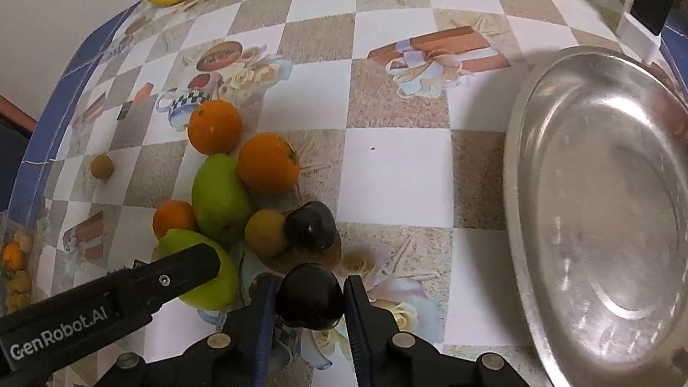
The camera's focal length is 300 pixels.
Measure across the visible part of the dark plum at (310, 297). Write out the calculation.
Actual span ≈ 2.7 cm
Endpoints: (307, 328), (315, 263)
Apparent span = √((315 − 307)² + (328 − 263)²) = 65 px
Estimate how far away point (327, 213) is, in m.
0.156
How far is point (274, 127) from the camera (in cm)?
20.6
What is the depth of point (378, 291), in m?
0.150
